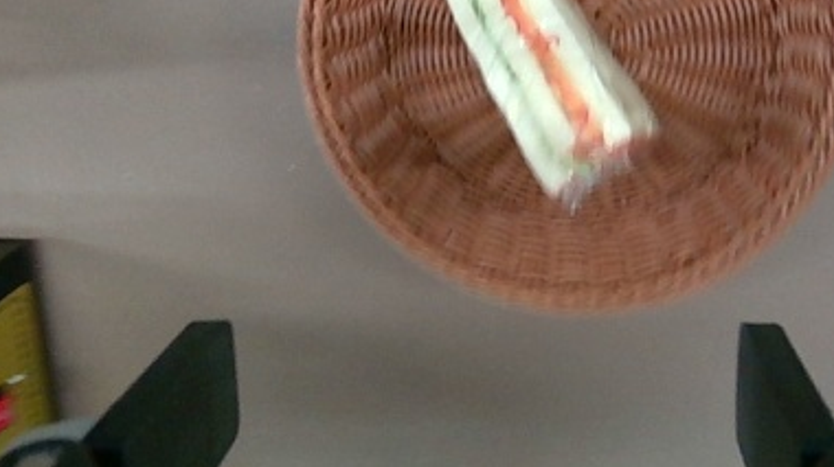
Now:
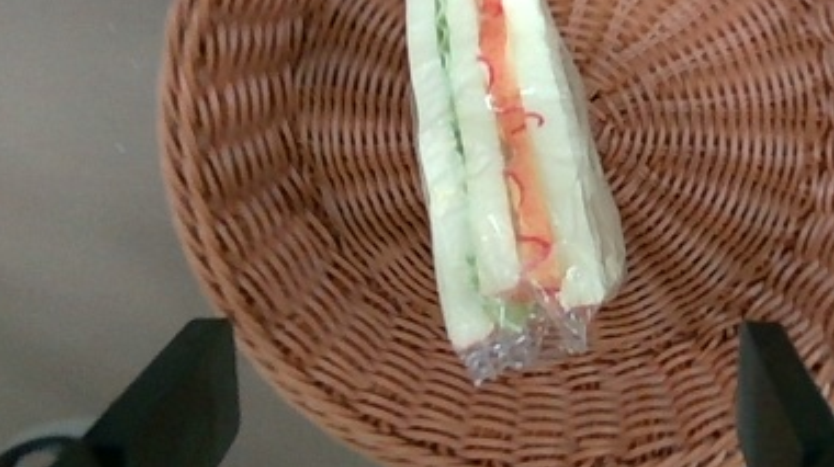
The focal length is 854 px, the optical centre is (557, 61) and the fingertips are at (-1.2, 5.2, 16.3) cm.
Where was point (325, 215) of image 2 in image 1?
[447, 161]
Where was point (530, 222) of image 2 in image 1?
[571, 102]
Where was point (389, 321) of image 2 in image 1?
[516, 216]
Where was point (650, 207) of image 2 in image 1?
[664, 75]
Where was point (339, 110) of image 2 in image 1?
[429, 87]
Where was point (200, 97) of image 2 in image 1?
[337, 108]
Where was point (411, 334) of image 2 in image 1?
[533, 219]
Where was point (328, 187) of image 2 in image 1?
[442, 141]
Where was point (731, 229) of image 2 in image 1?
[726, 70]
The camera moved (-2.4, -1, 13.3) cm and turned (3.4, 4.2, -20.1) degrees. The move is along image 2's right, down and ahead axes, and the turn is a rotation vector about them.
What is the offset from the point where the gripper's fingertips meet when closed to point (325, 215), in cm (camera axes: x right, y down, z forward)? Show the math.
Match in image 1: (447, 161)
Lens distortion: small
With the camera's turn undone = (447, 161) rotated by (-3.4, -4.2, 20.1) degrees = (346, 157)
Shift in y = 157 − 215 = -58 px
Pixels from centre = 157 − 61 = 96 px
Depth = (focal length × move down − pixels from centre × move ahead) ÷ shift = (854 × (-1) − 96 × 13.3) ÷ (-58) = (-854 − 1276.8) ÷ (-58) = -2130.8 ÷ (-58) = 36.7 cm
Right of the camera = (x − centre x) × depth ÷ focal length = (325 − 557) × 36.7 ÷ 854 = -10.0 cm
Down from the camera = (y − centre y) × depth ÷ focal length = (215 − 61) × 36.7 ÷ 854 = 6.6 cm
From the fingertips = (right, down, depth) − fingertips = (-10.0, 6.6, 36.7) − (-1.2, 5.2, 16.3) = (-8.8, 1.4, 20.4) cm
Between the fingers? no
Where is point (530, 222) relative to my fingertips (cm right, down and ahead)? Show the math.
Match in image 1: (571, 102)
Lens distortion: small
With the camera's turn undone = (571, 102) rotated by (-3.4, -4.2, 20.1) degrees = (486, 144)
Shift in y = 144 − 222 = -78 px
Pixels from centre = 144 − 61 = 83 px
Depth = (focal length × move down − pixels from centre × move ahead) ÷ shift = (854 × (-1) − 83 × 13.3) ÷ (-78) = (-854 − 1103.9) ÷ (-78) = -1957.9 ÷ (-78) = 25.1 cm
Right of the camera = (x − centre x) × depth ÷ focal length = (530 − 557) × 25.1 ÷ 854 = -0.8 cm
Down from the camera = (y − centre y) × depth ÷ focal length = (222 − 61) × 25.1 ÷ 854 = 4.7 cm
From the fingertips = (right, down, depth) − fingertips = (-0.8, 4.7, 25.1) − (-1.2, 5.2, 16.3) = (0.4, -0.5, 8.8) cm
Between the fingers? no
